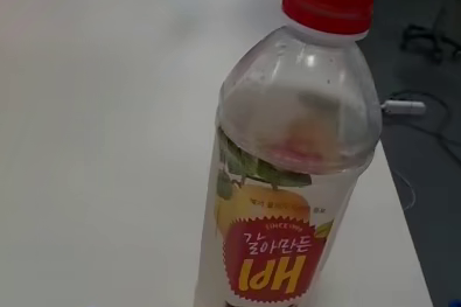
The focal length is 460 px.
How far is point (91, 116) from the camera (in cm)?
40.9
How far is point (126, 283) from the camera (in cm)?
28.4
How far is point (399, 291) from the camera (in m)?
0.321
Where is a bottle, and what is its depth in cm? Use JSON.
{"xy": [292, 133], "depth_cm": 16.3}
